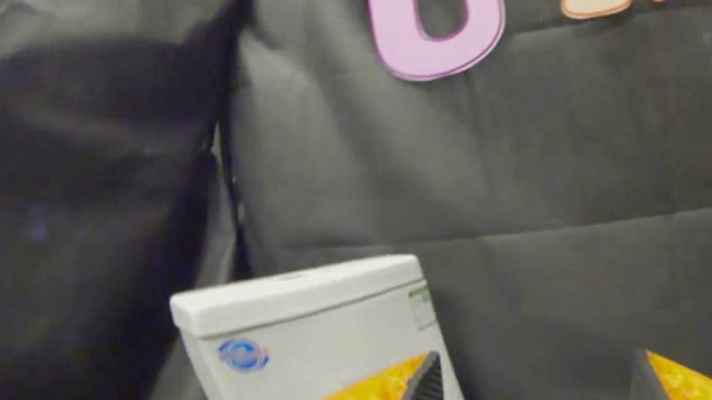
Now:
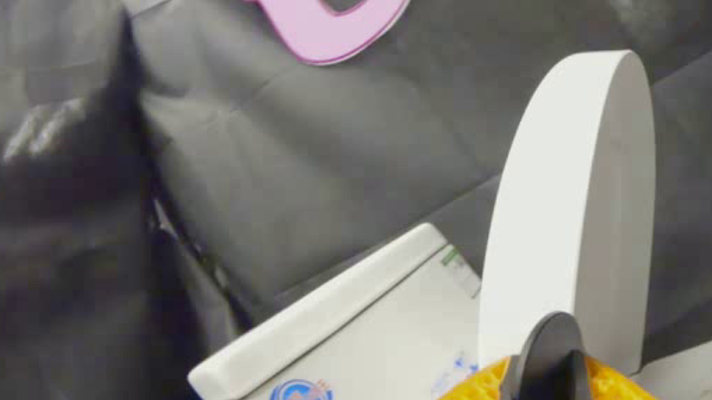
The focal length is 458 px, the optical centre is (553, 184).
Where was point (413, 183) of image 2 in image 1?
[431, 211]
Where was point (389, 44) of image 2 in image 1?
[458, 83]
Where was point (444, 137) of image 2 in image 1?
[465, 185]
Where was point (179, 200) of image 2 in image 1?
[235, 138]
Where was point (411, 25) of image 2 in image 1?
[482, 76]
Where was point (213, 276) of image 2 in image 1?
[235, 208]
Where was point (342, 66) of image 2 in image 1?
[413, 84]
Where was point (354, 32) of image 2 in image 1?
[433, 61]
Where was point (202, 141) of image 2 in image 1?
[274, 97]
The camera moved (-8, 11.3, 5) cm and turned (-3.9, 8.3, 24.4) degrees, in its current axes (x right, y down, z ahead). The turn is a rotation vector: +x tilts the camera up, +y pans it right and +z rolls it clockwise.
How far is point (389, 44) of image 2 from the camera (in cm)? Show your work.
Same point in image 1: (458, 83)
Lens distortion: too large to triangulate
Depth ~ 63.3 cm
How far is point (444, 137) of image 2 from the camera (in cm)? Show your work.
Same point in image 1: (465, 185)
Lens distortion: too large to triangulate
Depth ~ 65.4 cm
